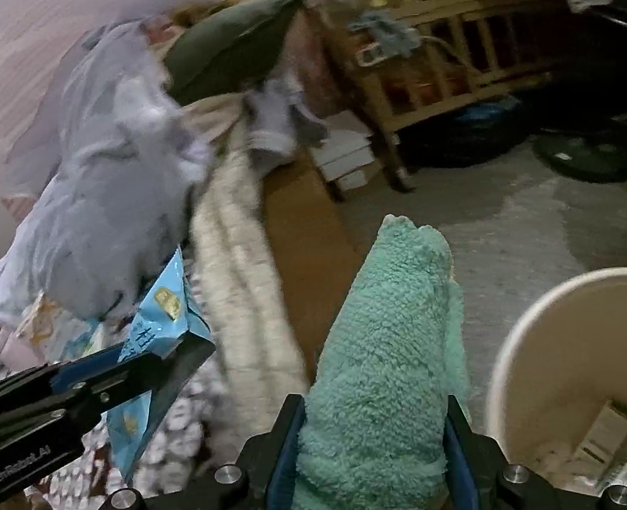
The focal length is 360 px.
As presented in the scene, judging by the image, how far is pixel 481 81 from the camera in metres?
0.892

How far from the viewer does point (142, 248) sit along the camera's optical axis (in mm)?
387

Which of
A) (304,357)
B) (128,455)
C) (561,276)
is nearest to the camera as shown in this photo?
(128,455)

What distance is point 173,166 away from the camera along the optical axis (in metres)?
0.353

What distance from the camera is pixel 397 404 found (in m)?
0.087

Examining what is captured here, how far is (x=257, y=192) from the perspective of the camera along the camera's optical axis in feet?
1.388

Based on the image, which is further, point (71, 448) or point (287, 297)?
point (287, 297)

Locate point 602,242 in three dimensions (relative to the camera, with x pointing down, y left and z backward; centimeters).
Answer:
(-5.8, -65.6, -64.2)

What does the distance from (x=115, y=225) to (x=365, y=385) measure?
0.382 m

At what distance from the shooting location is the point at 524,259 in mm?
721

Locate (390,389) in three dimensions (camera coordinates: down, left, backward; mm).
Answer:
(35, -20, -89)

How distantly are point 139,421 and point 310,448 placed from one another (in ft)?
0.378

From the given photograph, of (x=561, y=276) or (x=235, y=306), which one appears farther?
(x=561, y=276)

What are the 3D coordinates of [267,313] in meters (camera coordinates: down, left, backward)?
(0.039, 0.032, -0.246)

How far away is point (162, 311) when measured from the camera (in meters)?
0.182

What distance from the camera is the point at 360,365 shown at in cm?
9.6

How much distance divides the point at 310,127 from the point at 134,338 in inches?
25.04

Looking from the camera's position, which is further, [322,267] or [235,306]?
[322,267]

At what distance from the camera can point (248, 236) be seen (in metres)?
0.323

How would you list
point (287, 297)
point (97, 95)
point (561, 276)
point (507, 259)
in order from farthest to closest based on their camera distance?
point (507, 259)
point (561, 276)
point (97, 95)
point (287, 297)

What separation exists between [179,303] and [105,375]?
0.053 meters

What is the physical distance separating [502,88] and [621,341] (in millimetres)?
908

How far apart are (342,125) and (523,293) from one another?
0.812m
